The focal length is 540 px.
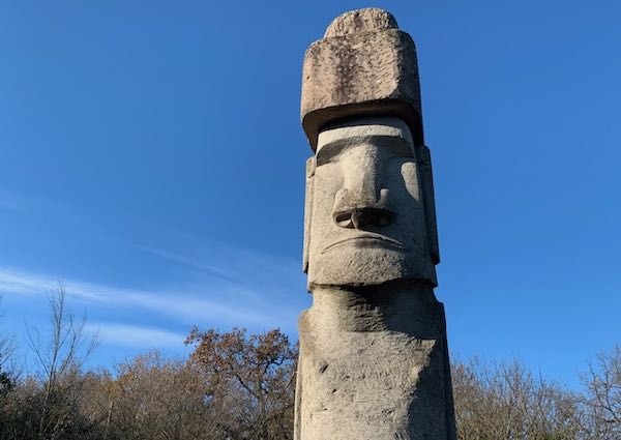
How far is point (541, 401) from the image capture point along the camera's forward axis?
20375 millimetres

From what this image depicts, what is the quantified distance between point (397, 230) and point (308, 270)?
714 millimetres

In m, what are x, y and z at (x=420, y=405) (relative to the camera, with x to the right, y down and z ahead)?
(0.66, 1.12, 3.23)

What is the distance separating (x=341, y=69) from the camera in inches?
170

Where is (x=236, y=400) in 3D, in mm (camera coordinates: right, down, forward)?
(-3116, 7584, 22609)

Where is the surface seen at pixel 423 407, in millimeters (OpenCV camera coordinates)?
(684, 1130, 3238)

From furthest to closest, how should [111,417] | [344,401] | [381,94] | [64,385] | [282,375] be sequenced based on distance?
1. [282,375]
2. [111,417]
3. [64,385]
4. [381,94]
5. [344,401]

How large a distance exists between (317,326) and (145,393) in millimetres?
19238

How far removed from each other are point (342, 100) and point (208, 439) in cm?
1794

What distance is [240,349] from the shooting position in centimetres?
2758

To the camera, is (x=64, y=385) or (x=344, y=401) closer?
(x=344, y=401)

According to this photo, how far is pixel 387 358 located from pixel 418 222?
98 cm

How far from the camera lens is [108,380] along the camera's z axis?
2908 centimetres

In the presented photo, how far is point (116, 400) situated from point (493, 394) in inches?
588

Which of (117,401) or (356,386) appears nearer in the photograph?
(356,386)

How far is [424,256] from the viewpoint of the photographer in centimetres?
372

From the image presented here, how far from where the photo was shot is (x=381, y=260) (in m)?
3.47

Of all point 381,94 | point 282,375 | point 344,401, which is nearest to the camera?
point 344,401

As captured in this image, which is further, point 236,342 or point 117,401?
point 236,342

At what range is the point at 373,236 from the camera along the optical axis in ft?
11.8

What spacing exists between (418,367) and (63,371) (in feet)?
50.9

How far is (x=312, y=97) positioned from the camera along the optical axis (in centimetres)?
433

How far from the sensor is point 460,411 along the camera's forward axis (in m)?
20.9
